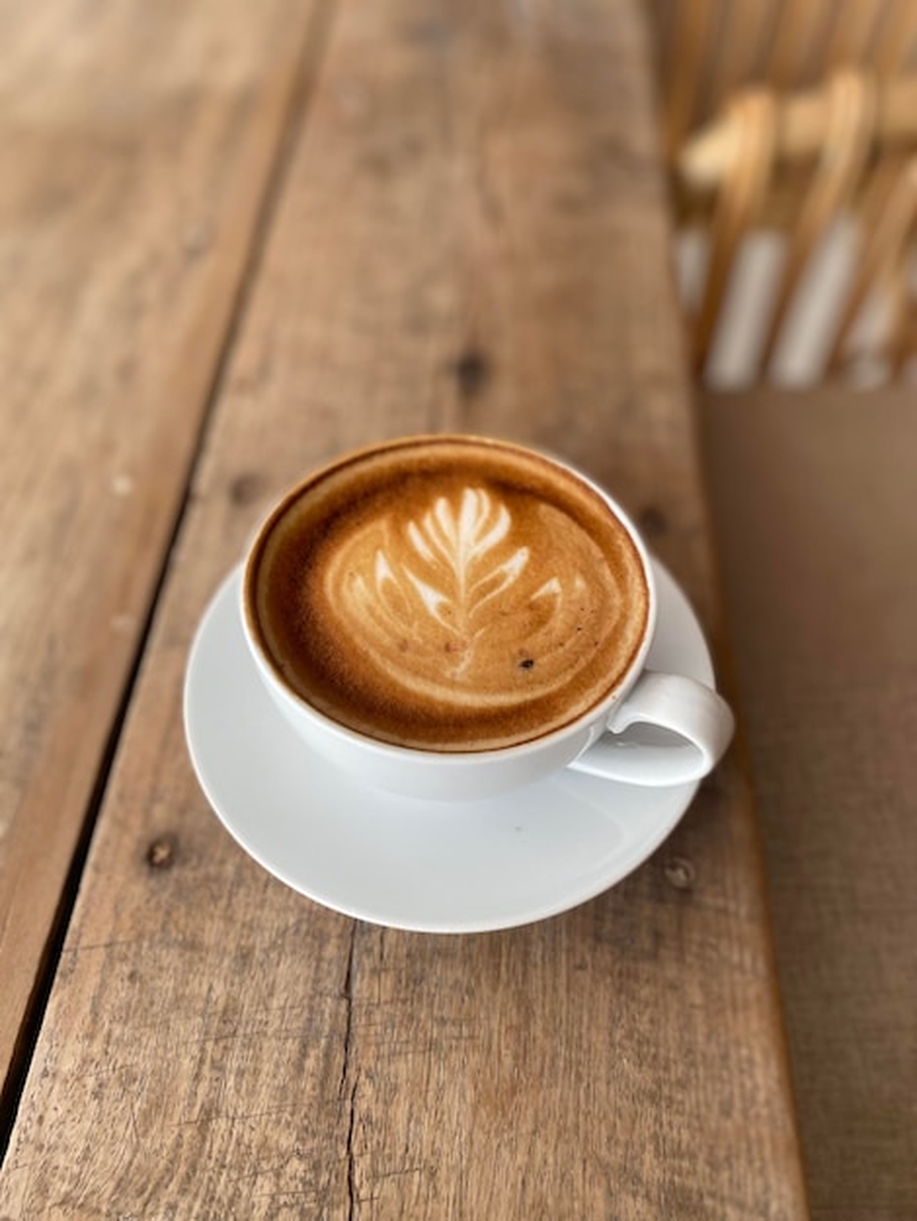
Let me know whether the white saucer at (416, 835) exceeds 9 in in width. No.
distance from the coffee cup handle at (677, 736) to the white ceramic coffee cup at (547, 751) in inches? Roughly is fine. 2 in.
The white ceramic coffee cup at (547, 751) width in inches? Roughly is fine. 4 in.
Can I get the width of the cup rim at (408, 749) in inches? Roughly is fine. 4 in.
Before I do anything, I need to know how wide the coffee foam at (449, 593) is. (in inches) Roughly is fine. 4 in.
